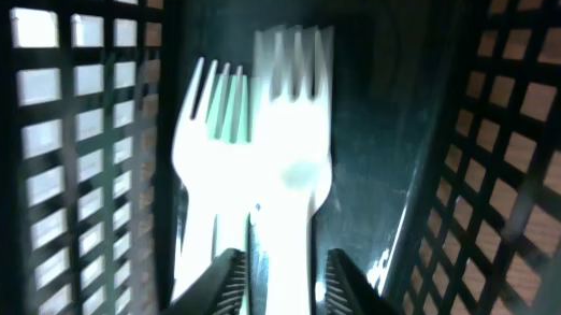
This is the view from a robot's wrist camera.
<question>Check which of the surface at (x=406, y=112) and the surface at (x=22, y=104) is farther from the camera.</question>
<answer>the surface at (x=406, y=112)</answer>
<question>Which object, the surface at (x=494, y=14) or the surface at (x=141, y=140), has more distance to the camera?</question>
<answer>the surface at (x=141, y=140)</answer>
<question>Relative to the surface at (x=465, y=185), how far back does the surface at (x=386, y=224) sit?</question>
<answer>about 4.3 cm</answer>
<question>Quick one: depth of the surface at (x=111, y=175)?</question>
<answer>about 11.1 cm</answer>
<question>Using depth, how far is the surface at (x=386, y=224) from the surface at (x=22, y=104)?</question>
<answer>about 13.1 cm</answer>
<question>Tell me the distance between the surface at (x=494, y=14) and the surface at (x=141, y=140).</question>
<answer>about 12.0 cm</answer>
